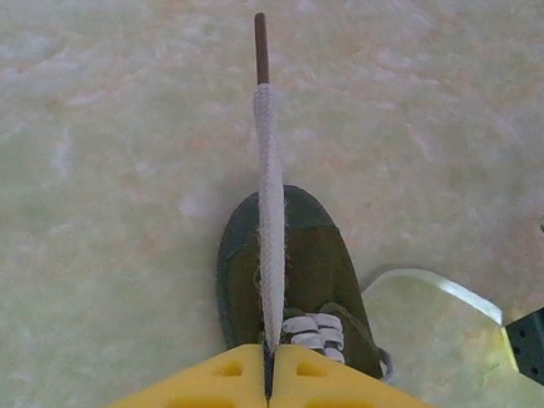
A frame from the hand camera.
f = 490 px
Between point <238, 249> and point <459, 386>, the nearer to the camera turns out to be point <238, 249>.
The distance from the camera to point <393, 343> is 15 in.
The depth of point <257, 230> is 13 in.
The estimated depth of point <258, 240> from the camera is 13 in.
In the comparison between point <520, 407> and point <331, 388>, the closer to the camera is point <331, 388>.
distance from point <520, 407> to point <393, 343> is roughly 5 in
